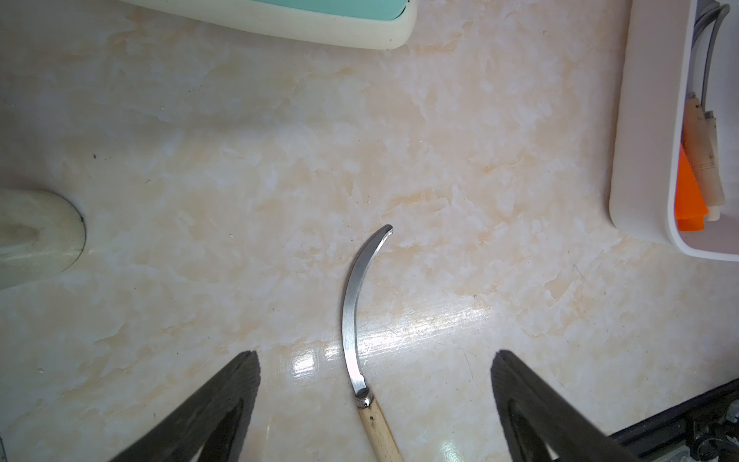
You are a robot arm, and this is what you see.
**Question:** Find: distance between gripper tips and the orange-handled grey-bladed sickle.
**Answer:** roughly 0.20 m

